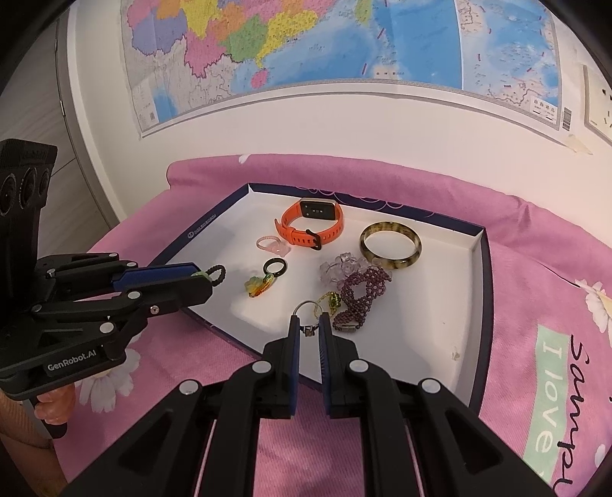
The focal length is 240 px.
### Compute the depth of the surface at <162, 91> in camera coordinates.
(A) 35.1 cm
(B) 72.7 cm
A

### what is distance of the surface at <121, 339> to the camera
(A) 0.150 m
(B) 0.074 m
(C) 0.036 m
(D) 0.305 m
B

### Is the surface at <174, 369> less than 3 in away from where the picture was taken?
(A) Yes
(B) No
B

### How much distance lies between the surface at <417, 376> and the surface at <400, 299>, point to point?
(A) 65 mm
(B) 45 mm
A

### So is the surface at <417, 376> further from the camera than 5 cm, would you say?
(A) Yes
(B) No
A

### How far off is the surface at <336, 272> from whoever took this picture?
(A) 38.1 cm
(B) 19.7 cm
B

